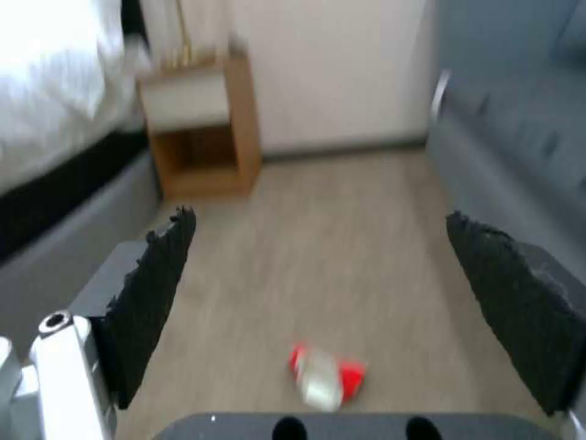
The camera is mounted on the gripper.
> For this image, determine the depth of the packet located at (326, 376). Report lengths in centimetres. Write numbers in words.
sixty centimetres
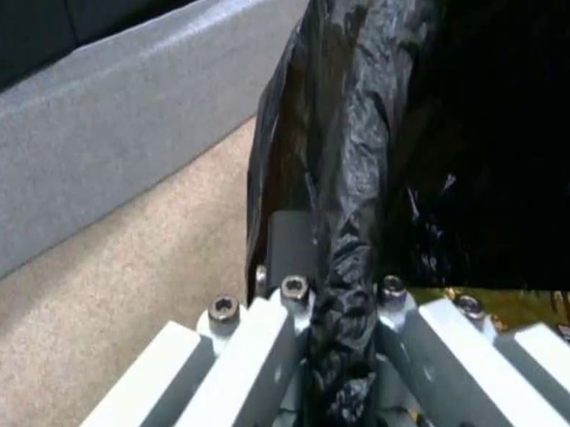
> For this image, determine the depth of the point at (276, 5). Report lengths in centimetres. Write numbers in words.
fifty-nine centimetres
